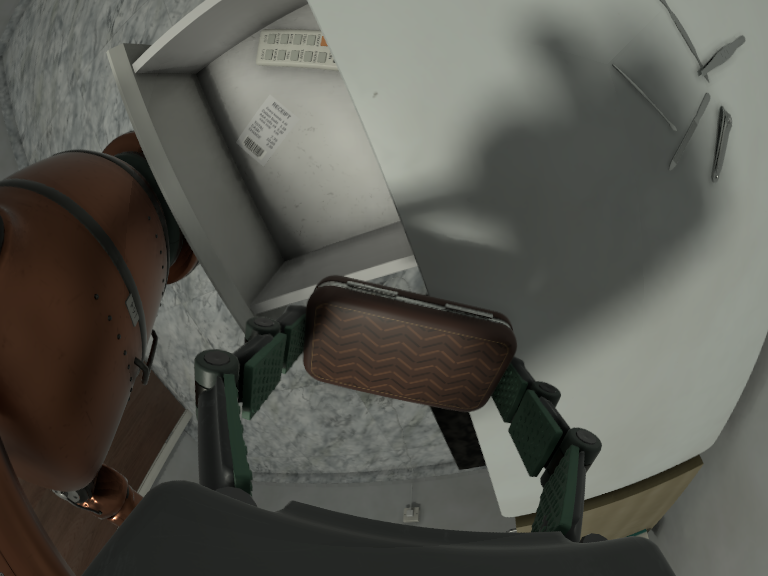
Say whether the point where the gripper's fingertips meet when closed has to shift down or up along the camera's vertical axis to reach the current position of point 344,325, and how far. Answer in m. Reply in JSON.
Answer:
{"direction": "up", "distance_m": 0.021}

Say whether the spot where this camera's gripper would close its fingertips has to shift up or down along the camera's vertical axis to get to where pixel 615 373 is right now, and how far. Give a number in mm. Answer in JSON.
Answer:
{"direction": "down", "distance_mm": 41}

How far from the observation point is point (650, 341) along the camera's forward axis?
8.87 inches

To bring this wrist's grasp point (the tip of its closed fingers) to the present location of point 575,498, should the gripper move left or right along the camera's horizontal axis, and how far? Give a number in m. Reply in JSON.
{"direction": "right", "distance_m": 0.043}

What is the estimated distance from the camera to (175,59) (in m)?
0.24

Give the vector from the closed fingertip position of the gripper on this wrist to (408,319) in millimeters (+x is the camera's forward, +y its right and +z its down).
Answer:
(-17, 1, -24)

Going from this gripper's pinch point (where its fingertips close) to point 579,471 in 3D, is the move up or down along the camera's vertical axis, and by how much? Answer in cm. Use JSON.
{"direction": "down", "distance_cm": 2.0}

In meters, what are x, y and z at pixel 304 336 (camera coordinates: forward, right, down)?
(0.165, -0.041, 0.025)

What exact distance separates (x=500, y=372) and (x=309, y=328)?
99mm

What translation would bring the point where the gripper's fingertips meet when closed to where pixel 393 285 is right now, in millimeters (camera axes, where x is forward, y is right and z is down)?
(986, 23, -47)

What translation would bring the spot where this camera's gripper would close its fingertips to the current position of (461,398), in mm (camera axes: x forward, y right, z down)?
(5, 32, 22)

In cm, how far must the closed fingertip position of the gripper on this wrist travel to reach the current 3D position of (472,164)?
11.8

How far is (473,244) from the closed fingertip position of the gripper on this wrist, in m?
0.09

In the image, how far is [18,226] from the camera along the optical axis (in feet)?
0.60

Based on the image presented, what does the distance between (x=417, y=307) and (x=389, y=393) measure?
0.181ft

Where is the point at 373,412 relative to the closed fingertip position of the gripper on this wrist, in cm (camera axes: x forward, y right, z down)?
(135.5, -6.1, 56.3)

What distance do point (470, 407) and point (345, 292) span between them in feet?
0.31

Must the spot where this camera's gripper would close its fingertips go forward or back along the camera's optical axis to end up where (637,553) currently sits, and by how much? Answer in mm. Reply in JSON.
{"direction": "back", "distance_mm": 134}

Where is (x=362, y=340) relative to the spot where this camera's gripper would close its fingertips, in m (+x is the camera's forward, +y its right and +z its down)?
(-0.008, -0.021, -0.013)

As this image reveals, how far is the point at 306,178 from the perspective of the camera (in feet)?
1.22
